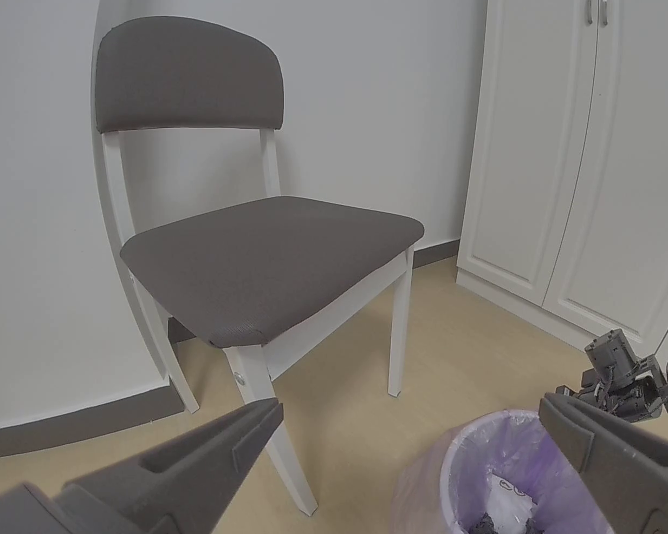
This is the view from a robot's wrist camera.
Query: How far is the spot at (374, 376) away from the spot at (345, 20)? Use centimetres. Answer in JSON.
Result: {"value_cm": 105.6}
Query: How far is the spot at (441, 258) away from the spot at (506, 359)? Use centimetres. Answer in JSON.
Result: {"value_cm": 71.7}
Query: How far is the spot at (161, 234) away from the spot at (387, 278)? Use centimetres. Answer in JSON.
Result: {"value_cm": 35.5}
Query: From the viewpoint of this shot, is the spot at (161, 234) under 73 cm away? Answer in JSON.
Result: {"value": true}
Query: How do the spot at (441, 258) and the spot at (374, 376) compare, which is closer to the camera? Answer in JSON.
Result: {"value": "spot at (374, 376)"}
